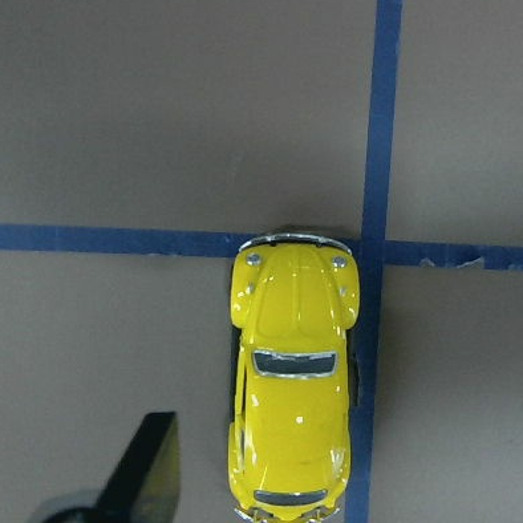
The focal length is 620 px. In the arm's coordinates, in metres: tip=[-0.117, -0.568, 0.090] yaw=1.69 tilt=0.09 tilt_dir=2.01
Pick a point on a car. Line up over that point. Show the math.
Car: at (294, 280)
Where the gripper would land: (337, 359)
Error right in the picture ≈ -0.014 m
Error up in the picture ≈ 0.027 m
Picture right, in the arm's axes = (cos(yaw), sin(yaw)) = (cos(1.69), sin(1.69)) = (-0.119, 0.993)
Picture up, in the arm's axes = (-sin(yaw), cos(yaw)) = (-0.993, -0.119)
Move = error right × picture right + error up × picture up = -0.014 × (-0.119, 0.993) + 0.027 × (-0.993, -0.119) = (-0.025, -0.017) m
New position = tip + move = (-0.117, -0.568) + (-0.025, -0.017) = (-0.142, -0.585) m
Length of the move = √((-0.025)² + (-0.017)²) = 0.030 m
Lined up before the move (within 0.02 m)? 0.030 ≥ 0.02, so no
